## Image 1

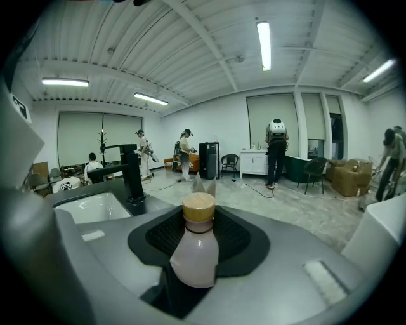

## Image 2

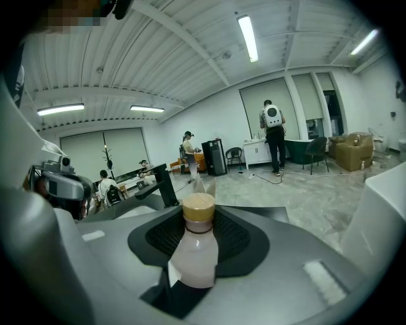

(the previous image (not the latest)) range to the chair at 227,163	2.92 meters
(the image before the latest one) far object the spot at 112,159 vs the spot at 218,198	the spot at 112,159
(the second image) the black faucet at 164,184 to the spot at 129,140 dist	4.49 meters
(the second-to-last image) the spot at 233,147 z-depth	3.06 meters
